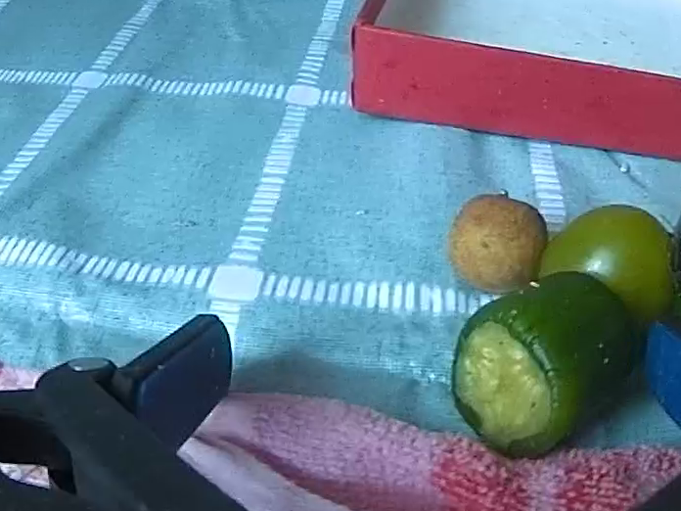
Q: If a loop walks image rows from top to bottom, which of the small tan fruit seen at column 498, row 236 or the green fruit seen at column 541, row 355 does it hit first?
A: the small tan fruit
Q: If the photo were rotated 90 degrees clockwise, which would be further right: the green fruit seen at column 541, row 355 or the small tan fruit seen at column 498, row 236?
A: the small tan fruit
